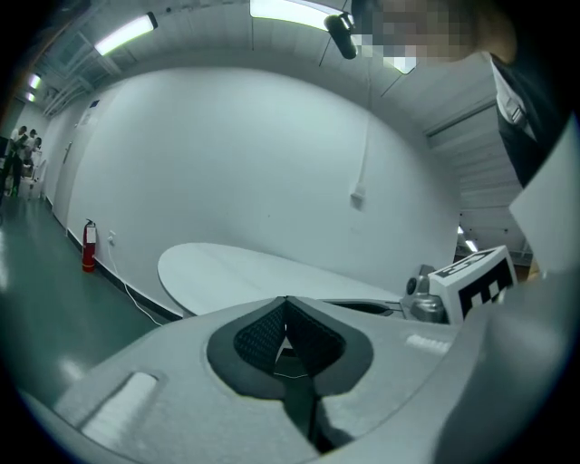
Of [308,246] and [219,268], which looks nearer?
[219,268]

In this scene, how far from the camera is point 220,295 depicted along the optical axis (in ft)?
0.82

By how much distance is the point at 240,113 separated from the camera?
0.76 meters

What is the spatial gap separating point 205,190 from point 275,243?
1.814ft

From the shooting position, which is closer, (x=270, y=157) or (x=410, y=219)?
(x=270, y=157)

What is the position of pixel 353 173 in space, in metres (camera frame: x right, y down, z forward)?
(0.457, -0.408, 0.891)

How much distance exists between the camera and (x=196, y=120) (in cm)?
71.7

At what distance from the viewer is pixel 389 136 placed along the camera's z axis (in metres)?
0.95

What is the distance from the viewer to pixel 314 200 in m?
0.85

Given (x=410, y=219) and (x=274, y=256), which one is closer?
(x=274, y=256)

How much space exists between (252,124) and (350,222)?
95.4 centimetres

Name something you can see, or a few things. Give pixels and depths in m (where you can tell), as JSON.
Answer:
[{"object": "red fire extinguisher", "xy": [88, 246]}, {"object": "tabletop", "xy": [264, 269], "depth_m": 0.511}]

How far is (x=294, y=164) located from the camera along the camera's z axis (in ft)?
2.71

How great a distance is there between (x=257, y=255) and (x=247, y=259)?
0.14 meters

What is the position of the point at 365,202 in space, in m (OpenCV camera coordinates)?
(0.548, -0.202, 0.912)

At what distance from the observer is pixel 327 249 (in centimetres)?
87.6

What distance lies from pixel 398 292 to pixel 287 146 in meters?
1.54

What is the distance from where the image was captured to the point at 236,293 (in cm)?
28.5
